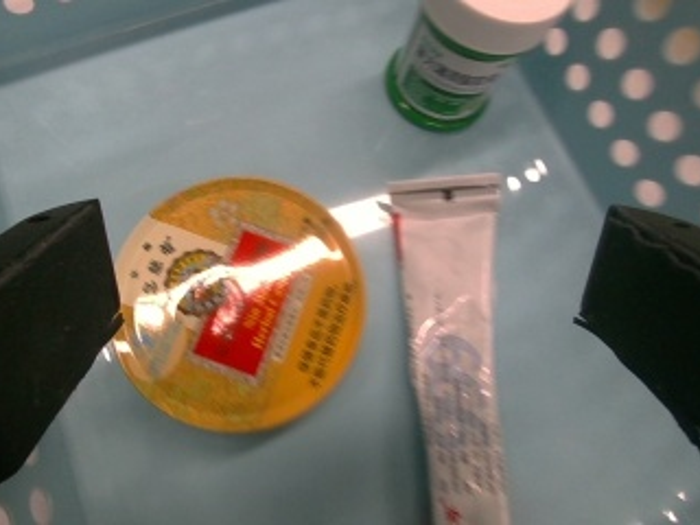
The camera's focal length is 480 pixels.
The white tube at <456, 351> appears at a camera distance of 14.0 cm.
The round yellow tin at <239, 302> appears at a camera distance of 12.6 cm.
The small bottle at <456, 66> appears at a camera distance of 14.2 cm.
The spot at <38, 311> appears at a camera distance of 6.1 cm.
The spot at <265, 95> appears at a camera distance of 17.1 cm.
The spot at <504, 318> appears at a camera distance of 15.9 cm.
